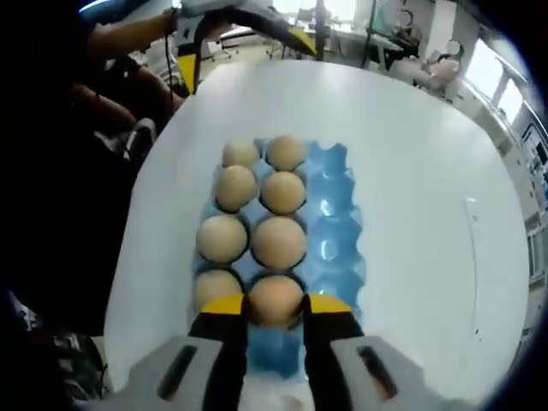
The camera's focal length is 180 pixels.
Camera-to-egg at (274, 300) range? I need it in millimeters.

102

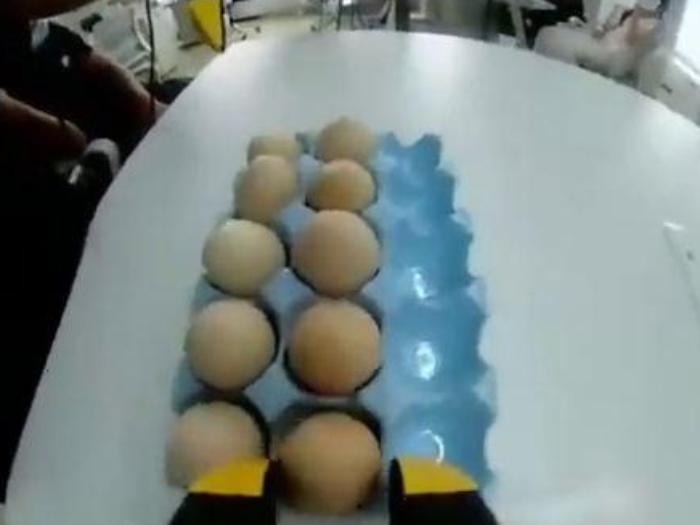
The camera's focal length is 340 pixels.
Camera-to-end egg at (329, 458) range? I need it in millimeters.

101

